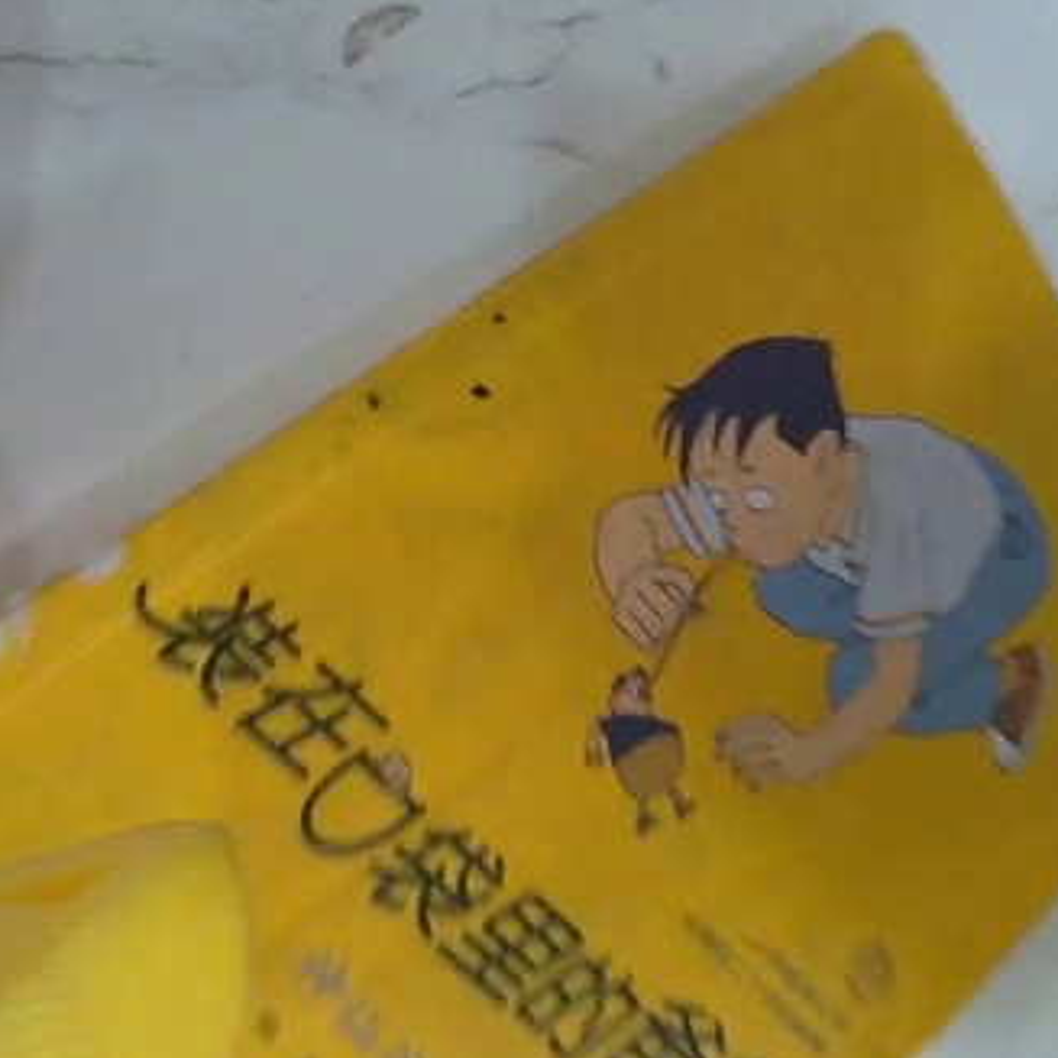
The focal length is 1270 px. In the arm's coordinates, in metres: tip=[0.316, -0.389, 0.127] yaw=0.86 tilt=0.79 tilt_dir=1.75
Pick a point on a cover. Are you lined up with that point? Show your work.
Cover: pixel (651, 703)
Going straight down, the gripper lands at: (364, 758)
Gap right in the picture ≈ 0.044 m
Gap up in the picture ≈ 0.006 m
Picture right, in the arm's axes = (cos(yaw), sin(yaw)) = (cos(0.86), sin(0.86)) = (0.652, 0.758)
Picture up, in the arm's axes = (-sin(yaw), cos(yaw)) = (-0.758, 0.652)
Move = gap right × picture right + gap up × picture up = 0.044 × (0.652, 0.758) + 0.006 × (-0.758, 0.652) = (0.024, 0.037) m
Target = tip + move = (0.316, -0.389) + (0.024, 0.037) = (0.340, -0.352) m
Length of the move = √(0.024² + 0.037²) = 0.044 m
Lined up (within 0.02 m)? 0.044 ≥ 0.02, so no
